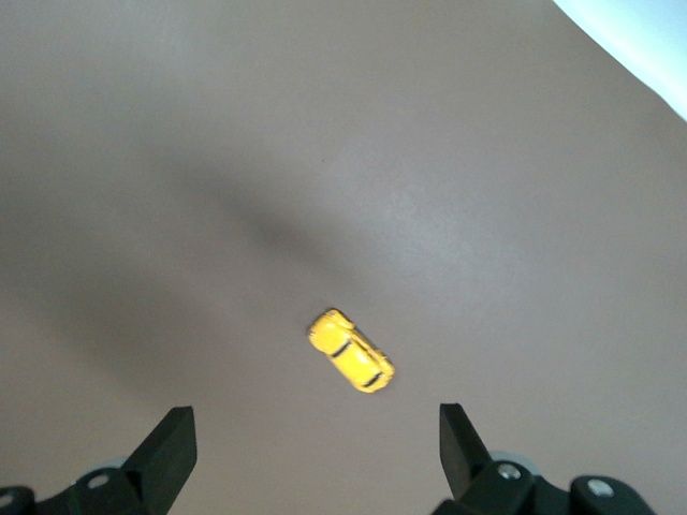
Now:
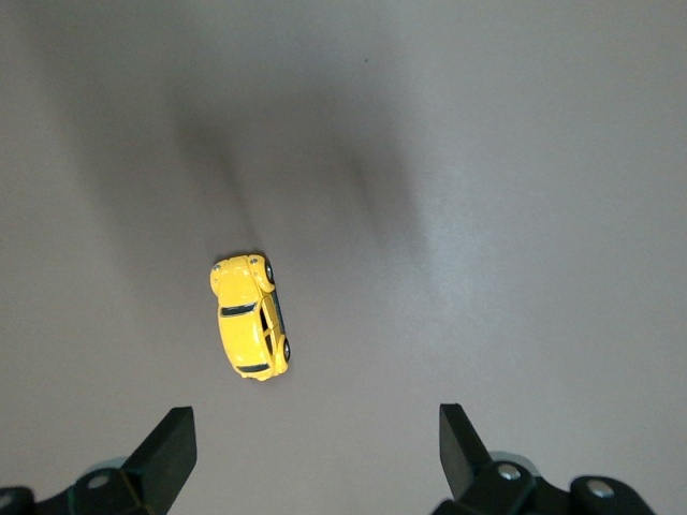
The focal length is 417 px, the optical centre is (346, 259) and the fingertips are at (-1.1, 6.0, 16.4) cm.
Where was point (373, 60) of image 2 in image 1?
[328, 159]
